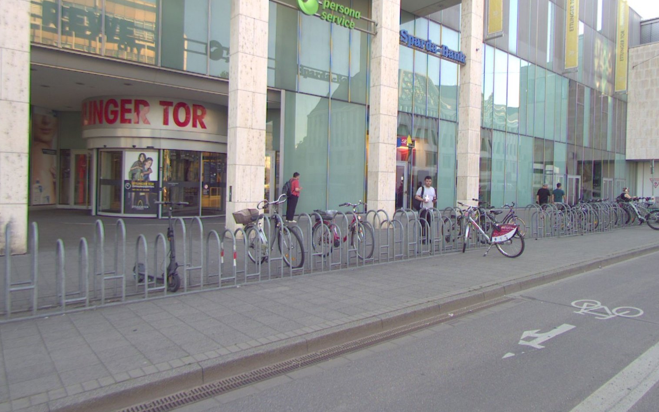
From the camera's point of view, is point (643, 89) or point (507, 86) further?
point (643, 89)

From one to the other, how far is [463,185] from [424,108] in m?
4.78

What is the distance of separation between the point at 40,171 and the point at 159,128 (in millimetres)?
7242

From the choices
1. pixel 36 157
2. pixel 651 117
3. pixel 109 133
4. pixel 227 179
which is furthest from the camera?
pixel 651 117

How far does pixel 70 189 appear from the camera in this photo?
62.9ft

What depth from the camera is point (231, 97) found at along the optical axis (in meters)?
11.0

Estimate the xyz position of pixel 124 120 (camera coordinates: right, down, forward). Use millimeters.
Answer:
(-7072, -2835, 14896)

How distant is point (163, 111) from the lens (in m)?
15.0

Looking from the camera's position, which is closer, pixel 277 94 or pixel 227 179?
pixel 227 179

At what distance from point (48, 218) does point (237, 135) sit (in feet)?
25.1

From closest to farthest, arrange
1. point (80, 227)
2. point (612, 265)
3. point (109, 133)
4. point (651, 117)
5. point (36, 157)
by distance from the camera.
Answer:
1. point (612, 265)
2. point (80, 227)
3. point (109, 133)
4. point (36, 157)
5. point (651, 117)

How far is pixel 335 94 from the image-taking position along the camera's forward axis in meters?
16.9

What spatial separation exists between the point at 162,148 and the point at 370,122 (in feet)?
24.2

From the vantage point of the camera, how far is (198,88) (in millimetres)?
13912

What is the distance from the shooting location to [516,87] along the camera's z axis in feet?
84.3

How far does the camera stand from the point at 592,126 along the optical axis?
33.0 meters

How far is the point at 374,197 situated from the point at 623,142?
3559 centimetres

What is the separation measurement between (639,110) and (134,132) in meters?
41.6

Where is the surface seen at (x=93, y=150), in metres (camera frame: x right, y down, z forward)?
(-8.63, -1.97, 15.94)

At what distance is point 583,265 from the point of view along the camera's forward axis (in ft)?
26.2

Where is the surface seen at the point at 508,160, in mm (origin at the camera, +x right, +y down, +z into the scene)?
(10533, -2563, 25282)

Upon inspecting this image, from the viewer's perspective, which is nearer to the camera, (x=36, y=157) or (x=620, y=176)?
(x=36, y=157)

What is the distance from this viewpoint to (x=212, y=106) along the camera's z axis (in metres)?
15.9
